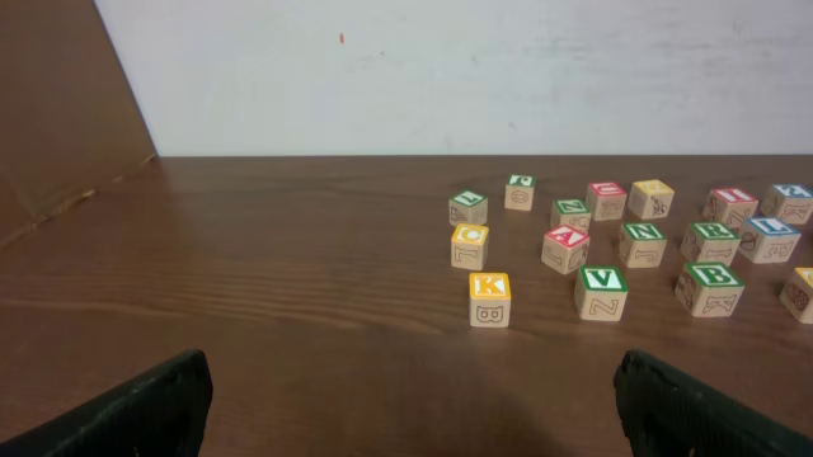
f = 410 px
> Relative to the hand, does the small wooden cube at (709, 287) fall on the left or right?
Right
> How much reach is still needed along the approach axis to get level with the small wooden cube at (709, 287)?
Around 18.0 centimeters
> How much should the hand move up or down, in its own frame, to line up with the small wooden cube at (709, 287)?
9.8 centimeters down
